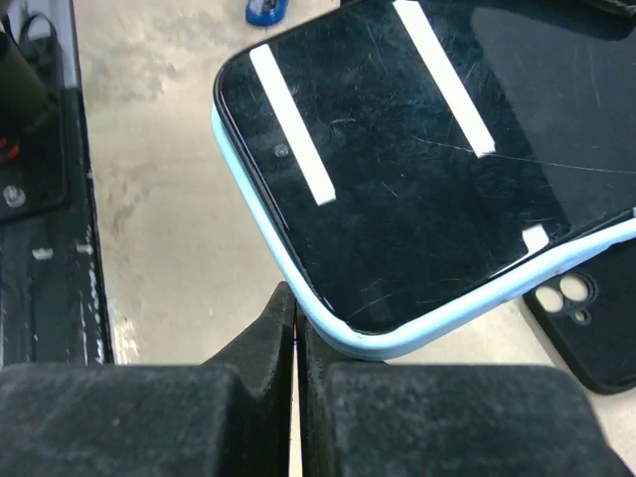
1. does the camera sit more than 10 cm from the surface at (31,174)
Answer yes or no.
yes
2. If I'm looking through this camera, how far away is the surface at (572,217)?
8.5 cm
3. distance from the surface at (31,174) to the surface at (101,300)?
12.0 cm
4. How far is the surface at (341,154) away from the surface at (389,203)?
1.5 cm
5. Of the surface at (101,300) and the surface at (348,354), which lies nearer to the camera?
the surface at (348,354)
